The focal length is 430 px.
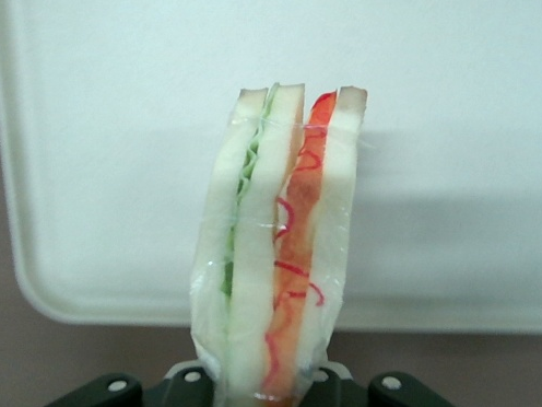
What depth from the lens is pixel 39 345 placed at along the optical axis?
290 millimetres

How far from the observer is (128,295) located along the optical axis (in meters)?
0.275

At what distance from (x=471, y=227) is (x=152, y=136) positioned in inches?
7.87

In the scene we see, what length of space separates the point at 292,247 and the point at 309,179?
2.0 centimetres

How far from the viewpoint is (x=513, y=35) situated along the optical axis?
0.754ft

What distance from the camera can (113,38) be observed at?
24.5cm

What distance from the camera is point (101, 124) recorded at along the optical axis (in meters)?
0.255

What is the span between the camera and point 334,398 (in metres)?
0.105

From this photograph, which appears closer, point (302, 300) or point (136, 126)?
point (302, 300)

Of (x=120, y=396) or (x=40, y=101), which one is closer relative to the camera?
(x=120, y=396)

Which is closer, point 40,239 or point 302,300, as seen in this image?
point 302,300

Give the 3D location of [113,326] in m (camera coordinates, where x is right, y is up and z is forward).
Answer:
(-0.103, -0.081, 0.284)

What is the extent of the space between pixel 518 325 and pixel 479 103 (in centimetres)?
14.4

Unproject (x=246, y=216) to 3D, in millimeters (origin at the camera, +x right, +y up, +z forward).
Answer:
(-7, -4, 118)

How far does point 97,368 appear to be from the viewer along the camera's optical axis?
29.1 centimetres

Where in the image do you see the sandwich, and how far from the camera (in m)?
(278, 267), 0.114 m

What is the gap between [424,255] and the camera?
0.258 metres

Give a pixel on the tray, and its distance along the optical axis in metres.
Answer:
[493, 103], 0.238 metres
